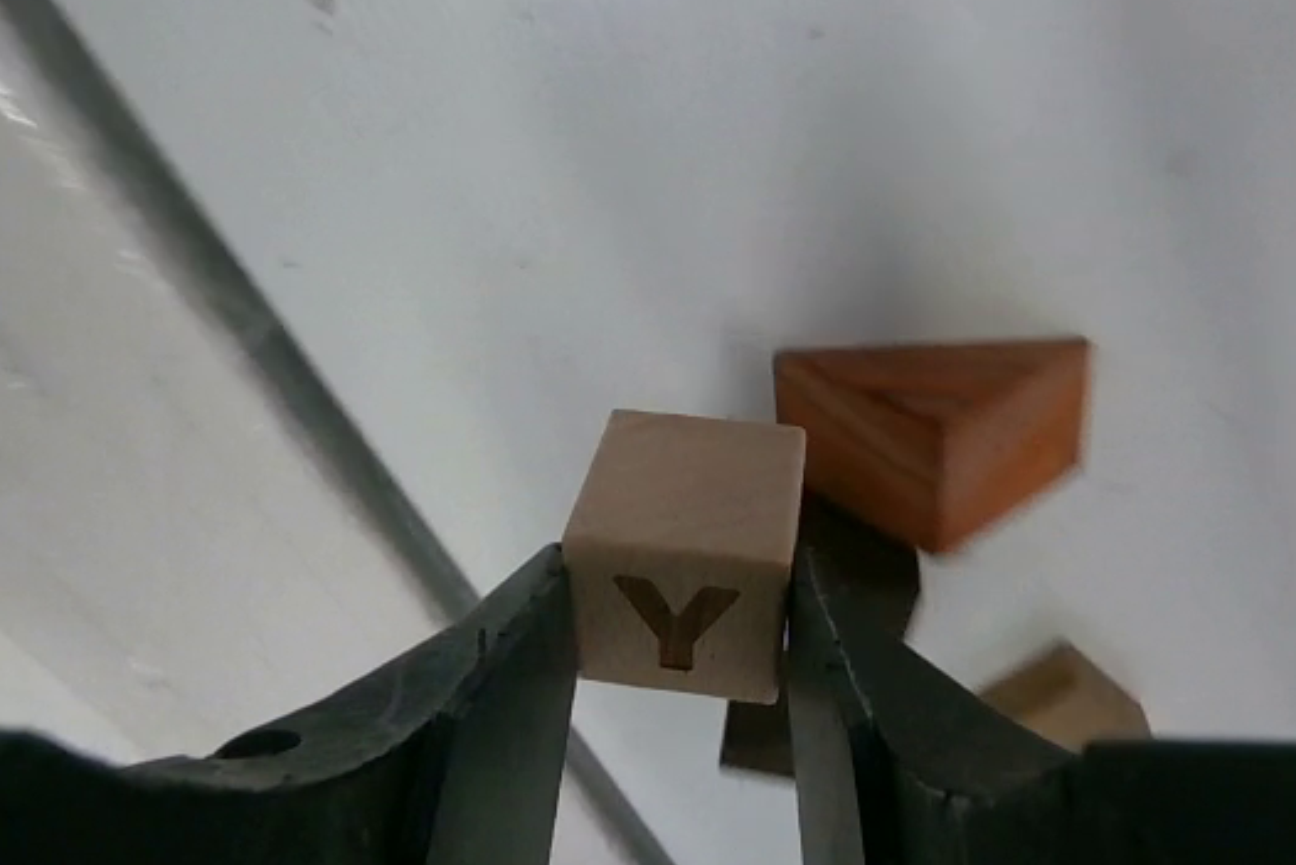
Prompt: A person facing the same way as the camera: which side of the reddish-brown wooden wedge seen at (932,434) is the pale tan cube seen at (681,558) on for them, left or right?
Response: left

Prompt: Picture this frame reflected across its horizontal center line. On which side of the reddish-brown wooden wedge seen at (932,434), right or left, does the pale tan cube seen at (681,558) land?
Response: left

